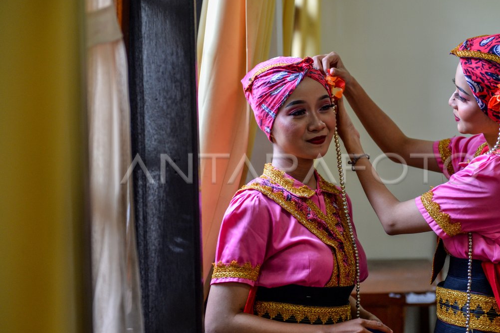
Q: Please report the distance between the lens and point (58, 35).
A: 47.1 inches
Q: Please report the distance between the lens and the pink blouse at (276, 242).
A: 66.0 inches
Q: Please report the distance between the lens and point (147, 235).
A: 64.0 inches
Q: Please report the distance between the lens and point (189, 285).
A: 64.2 inches
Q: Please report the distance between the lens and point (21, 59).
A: 46.0 inches
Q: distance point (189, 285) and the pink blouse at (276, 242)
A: 8.0 inches
